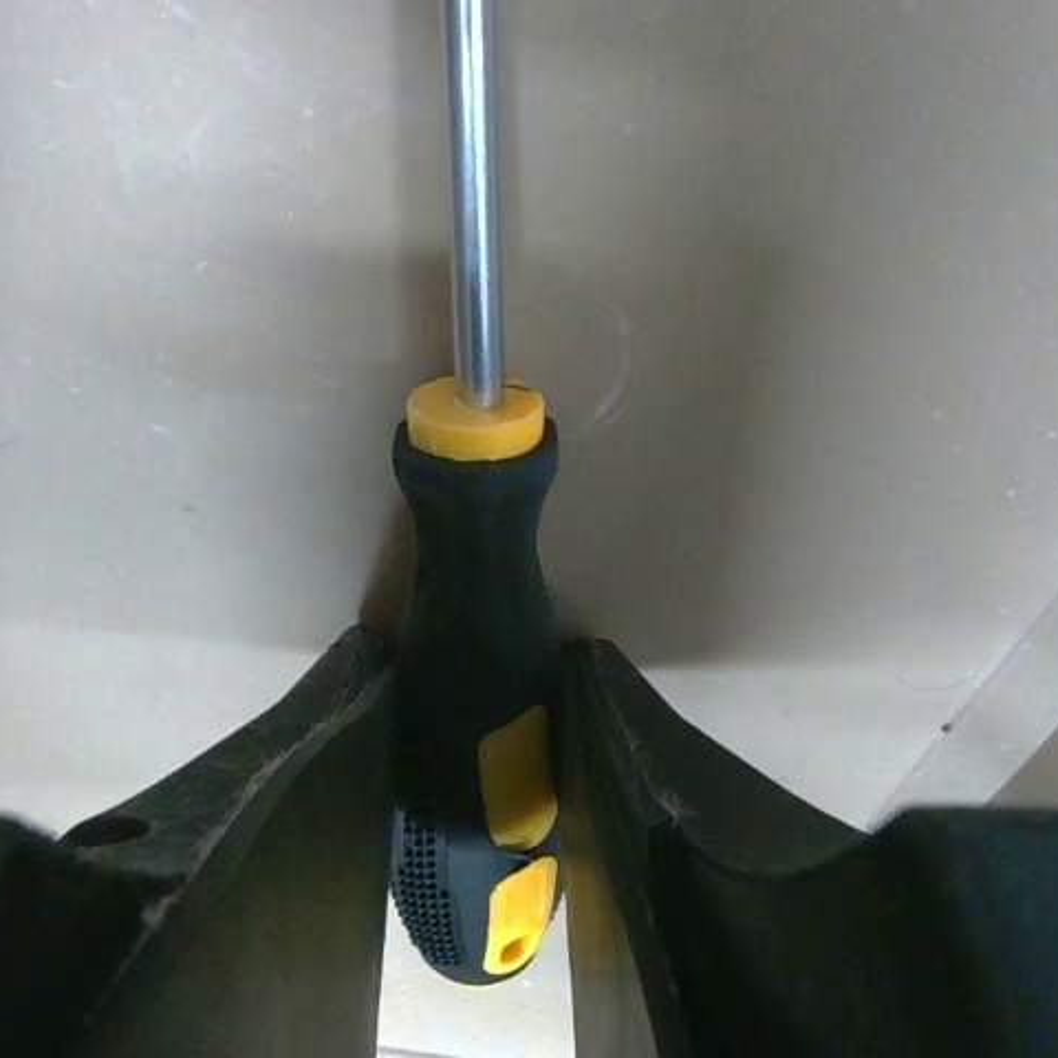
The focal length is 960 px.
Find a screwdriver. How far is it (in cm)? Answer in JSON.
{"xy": [477, 882], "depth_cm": 13.4}
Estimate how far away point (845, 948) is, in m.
0.038
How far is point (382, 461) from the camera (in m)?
0.126
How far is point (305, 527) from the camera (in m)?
0.133
